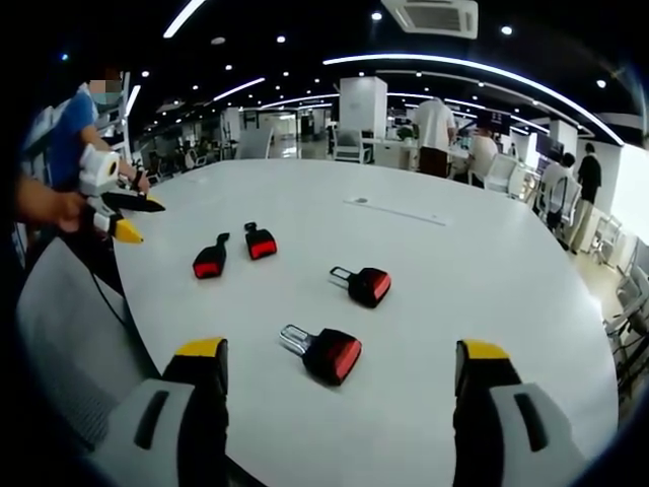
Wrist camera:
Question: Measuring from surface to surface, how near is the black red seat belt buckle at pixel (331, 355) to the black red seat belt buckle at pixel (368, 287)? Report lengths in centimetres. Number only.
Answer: 7.1

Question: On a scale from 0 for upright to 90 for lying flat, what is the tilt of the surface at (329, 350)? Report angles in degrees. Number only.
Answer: 83

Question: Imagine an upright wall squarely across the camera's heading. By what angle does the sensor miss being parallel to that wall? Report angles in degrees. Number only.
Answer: 31

